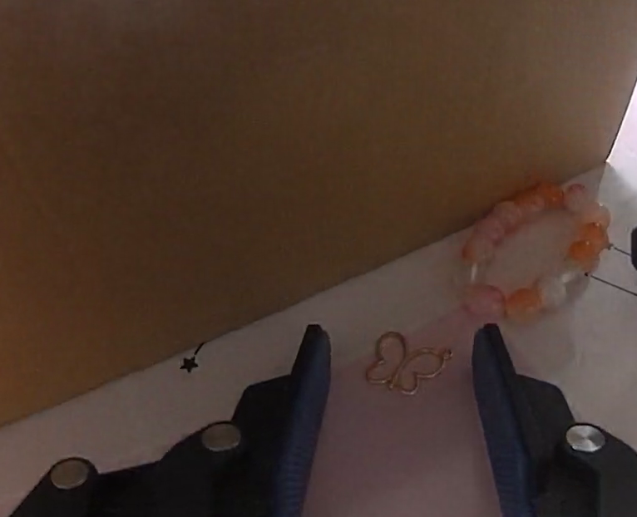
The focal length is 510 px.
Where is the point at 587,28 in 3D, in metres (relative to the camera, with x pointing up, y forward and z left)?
(0.061, 0.112, -0.070)

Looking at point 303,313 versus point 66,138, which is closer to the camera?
point 66,138

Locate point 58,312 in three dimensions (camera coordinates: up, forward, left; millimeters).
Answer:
(-13, 107, 60)

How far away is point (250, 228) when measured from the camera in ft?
0.379

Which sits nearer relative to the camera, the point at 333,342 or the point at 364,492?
the point at 364,492

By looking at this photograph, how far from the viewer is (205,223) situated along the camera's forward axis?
0.356ft

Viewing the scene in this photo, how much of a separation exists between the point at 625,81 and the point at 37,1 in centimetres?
16.3

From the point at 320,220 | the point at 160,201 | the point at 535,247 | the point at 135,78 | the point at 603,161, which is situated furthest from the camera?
the point at 603,161

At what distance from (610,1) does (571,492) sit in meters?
0.119

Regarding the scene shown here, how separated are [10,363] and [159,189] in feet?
0.209

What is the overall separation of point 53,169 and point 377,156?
0.231 feet

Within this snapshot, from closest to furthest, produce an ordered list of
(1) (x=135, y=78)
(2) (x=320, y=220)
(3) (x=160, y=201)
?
(1) (x=135, y=78) → (3) (x=160, y=201) → (2) (x=320, y=220)

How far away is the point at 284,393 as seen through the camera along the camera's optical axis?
0.097 metres

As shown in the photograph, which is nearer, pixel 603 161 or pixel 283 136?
pixel 283 136

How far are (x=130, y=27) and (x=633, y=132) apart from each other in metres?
0.195

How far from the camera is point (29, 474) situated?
11.4 centimetres

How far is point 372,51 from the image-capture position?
0.093 meters

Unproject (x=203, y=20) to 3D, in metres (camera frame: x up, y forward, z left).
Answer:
(0.037, 0.074, 0.019)

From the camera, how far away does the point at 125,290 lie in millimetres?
112

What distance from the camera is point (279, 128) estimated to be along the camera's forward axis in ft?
0.322

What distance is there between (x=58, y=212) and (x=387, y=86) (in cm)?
7.1

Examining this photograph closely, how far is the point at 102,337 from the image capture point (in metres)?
0.119

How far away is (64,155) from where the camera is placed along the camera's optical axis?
0.266 ft
